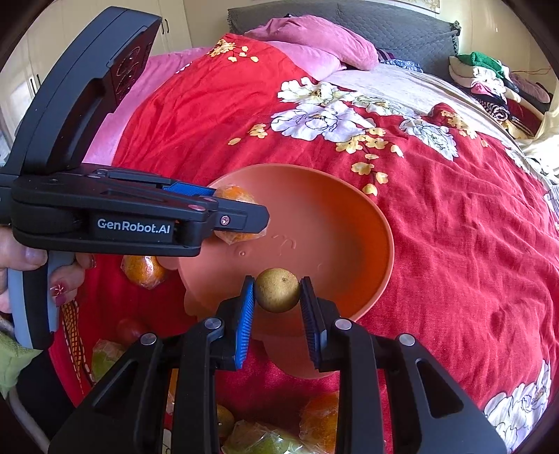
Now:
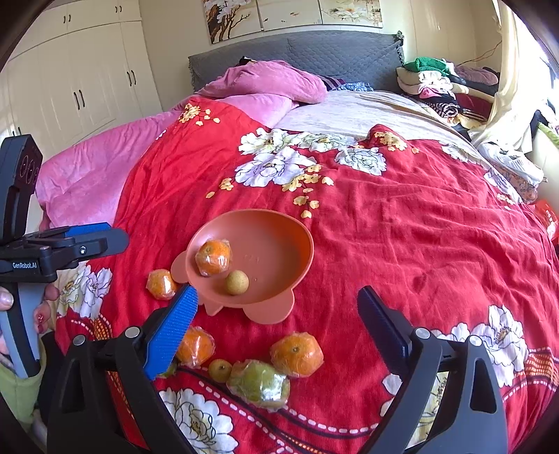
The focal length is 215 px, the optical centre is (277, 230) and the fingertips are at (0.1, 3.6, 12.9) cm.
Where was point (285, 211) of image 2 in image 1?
[342, 179]
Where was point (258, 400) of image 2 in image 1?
out of view
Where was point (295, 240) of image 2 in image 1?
[359, 225]
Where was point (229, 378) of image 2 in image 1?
[227, 441]
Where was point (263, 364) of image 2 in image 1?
[287, 439]
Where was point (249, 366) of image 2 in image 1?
[263, 440]
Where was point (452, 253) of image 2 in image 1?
[527, 286]
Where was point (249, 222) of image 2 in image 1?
[287, 184]
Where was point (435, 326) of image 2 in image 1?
[504, 388]
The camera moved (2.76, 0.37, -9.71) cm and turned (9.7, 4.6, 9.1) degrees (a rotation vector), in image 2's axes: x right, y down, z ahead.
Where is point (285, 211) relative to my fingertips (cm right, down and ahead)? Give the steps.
In image 1: (342, 179)
Lens distortion: small
With the camera's turn undone = (342, 179) rotated by (-9.7, -4.6, -9.1) degrees = (316, 209)
Parallax in x = 316 - 285 = 31 px
Pixels from centre = 316 - 277 = 39 px
Depth = (focal length · move right - pixels from centre · move ahead) / parallax = (215 · 2.76 - 39 · (-9.71)) / 31 = (593.4 - (-378.69)) / 31 = 972.09 / 31 = 31.4 cm
Right of the camera = (x - centre x) · depth / focal length = (285 - 277) · 31.4 / 215 = 1.2 cm
Down from the camera = (y - centre y) · depth / focal length = (211 - 230) · 31.4 / 215 = -2.8 cm
From the fingertips = (right, down, depth) - fingertips = (1.2, -2.8, 31.4) - (0.1, 3.6, 12.9) = (1.1, -6.4, 18.5) cm
Is that point where the fingertips would close? no
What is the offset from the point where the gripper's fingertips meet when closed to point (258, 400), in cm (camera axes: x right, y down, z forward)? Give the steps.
In image 1: out of view, so can't triangulate
Estimated depth ≈ 12.1 cm
Right of the camera ≈ -1.3 cm
Down from the camera ≈ 12.6 cm
From the fingertips = (right, down, depth) - fingertips = (-1.3, 12.6, 12.1) - (0.1, 3.6, 12.9) = (-1.4, 9.0, -0.8) cm
Is that point where the fingertips would close? no
